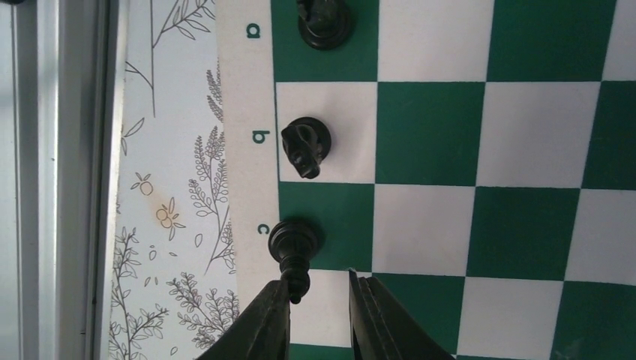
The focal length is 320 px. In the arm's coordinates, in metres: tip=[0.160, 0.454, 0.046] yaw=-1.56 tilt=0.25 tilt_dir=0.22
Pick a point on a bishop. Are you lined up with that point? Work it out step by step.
Bishop: at (295, 243)
Where the gripper would land: (331, 248)
Gap right in the picture ~ -0.014 m
Gap up in the picture ~ 0.005 m
Picture right, in the arm's axes = (cos(yaw), sin(yaw)) = (cos(-1.56), sin(-1.56)) = (0.011, -1.000)
Picture up, in the arm's axes = (-sin(yaw), cos(yaw)) = (1.000, 0.011)
Move = gap right * picture right + gap up * picture up = -0.014 * (0.011, -1.000) + 0.005 * (1.000, 0.011) = (0.005, 0.014) m
Target = tip + move = (0.160, 0.454) + (0.005, 0.014) = (0.165, 0.468) m
Distance to move = sqrt(0.005**2 + 0.014**2) = 0.015 m
Lined up (within 0.02 m)? 0.015 < 0.02, so yes
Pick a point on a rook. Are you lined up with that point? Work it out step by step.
Rook: at (324, 22)
Where the gripper would land: (331, 248)
Gap right in the picture ~ 0.000 m
Gap up in the picture ~ 0.079 m
Picture right, in the arm's axes = (cos(yaw), sin(yaw)) = (cos(-1.56), sin(-1.56)) = (0.011, -1.000)
Picture up, in the arm's axes = (-sin(yaw), cos(yaw)) = (1.000, 0.011)
Move = gap right * picture right + gap up * picture up = 0.000 * (0.011, -1.000) + 0.079 * (1.000, 0.011) = (0.079, 0.001) m
Target = tip + move = (0.160, 0.454) + (0.079, 0.001) = (0.239, 0.455) m
Distance to move = sqrt(0.079**2 + 0.001**2) = 0.079 m
Lined up (within 0.02 m)? 0.079 >= 0.02, so no
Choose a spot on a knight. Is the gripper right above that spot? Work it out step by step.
Knight: at (305, 146)
Where the gripper would land: (331, 248)
Gap right in the picture ~ -0.007 m
Gap up in the picture ~ 0.044 m
Picture right, in the arm's axes = (cos(yaw), sin(yaw)) = (cos(-1.56), sin(-1.56)) = (0.011, -1.000)
Picture up, in the arm's axes = (-sin(yaw), cos(yaw)) = (1.000, 0.011)
Move = gap right * picture right + gap up * picture up = -0.007 * (0.011, -1.000) + 0.044 * (1.000, 0.011) = (0.044, 0.007) m
Target = tip + move = (0.160, 0.454) + (0.044, 0.007) = (0.204, 0.461) m
Distance to move = sqrt(0.044**2 + 0.007**2) = 0.045 m
Lined up (within 0.02 m)? 0.045 >= 0.02, so no
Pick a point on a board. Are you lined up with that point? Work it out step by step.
Board: at (525, 135)
Where the gripper would land: (331, 248)
Gap right in the picture ~ 0.069 m
Gap up in the picture ~ 0.045 m
Picture right, in the arm's axes = (cos(yaw), sin(yaw)) = (cos(-1.56), sin(-1.56)) = (0.011, -1.000)
Picture up, in the arm's axes = (-sin(yaw), cos(yaw)) = (1.000, 0.011)
Move = gap right * picture right + gap up * picture up = 0.069 * (0.011, -1.000) + 0.045 * (1.000, 0.011) = (0.046, -0.069) m
Target = tip + move = (0.160, 0.454) + (0.046, -0.069) = (0.206, 0.385) m
Distance to move = sqrt(0.046**2 + (-0.069)**2) = 0.083 m
Lined up (within 0.02 m)? 0.083 >= 0.02, so no
